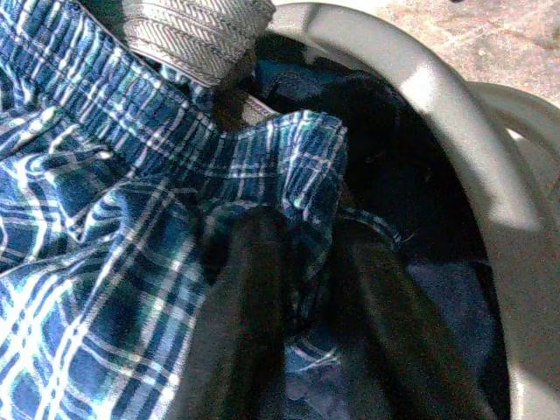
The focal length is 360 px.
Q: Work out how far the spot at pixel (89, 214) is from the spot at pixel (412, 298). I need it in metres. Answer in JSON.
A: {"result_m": 0.086}
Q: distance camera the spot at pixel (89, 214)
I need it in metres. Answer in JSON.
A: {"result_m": 0.098}
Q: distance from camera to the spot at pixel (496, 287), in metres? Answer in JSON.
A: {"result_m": 0.101}
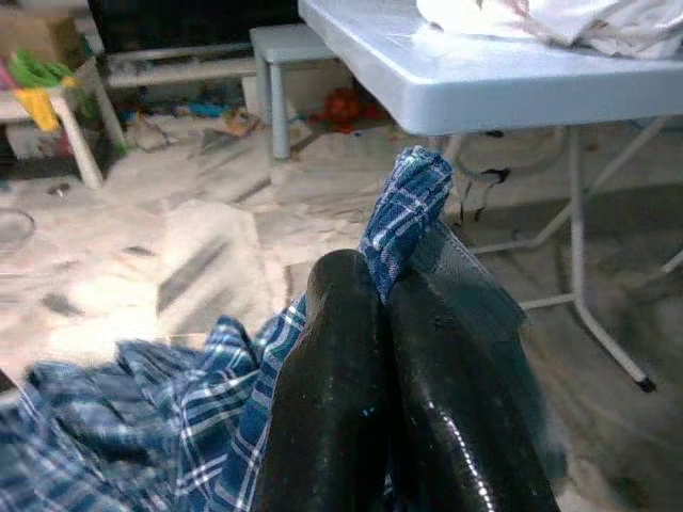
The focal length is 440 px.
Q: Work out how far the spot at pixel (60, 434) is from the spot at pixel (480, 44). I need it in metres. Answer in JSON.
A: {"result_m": 0.491}
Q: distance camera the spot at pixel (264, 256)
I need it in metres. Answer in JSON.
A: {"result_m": 1.324}
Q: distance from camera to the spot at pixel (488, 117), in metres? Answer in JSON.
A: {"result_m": 0.383}
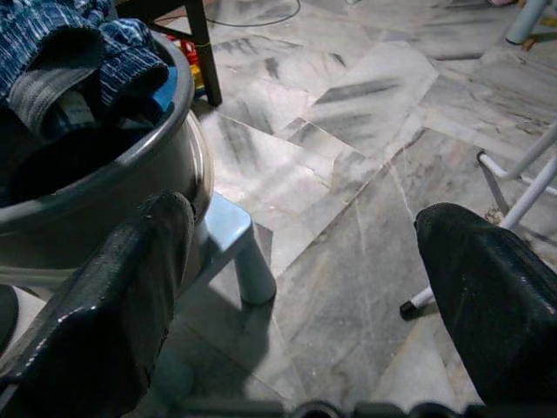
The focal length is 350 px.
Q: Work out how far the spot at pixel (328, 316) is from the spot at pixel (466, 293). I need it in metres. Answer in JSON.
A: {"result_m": 0.753}
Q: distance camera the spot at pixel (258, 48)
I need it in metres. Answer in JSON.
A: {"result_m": 1.483}
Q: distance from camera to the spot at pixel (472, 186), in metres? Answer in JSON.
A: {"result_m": 0.998}
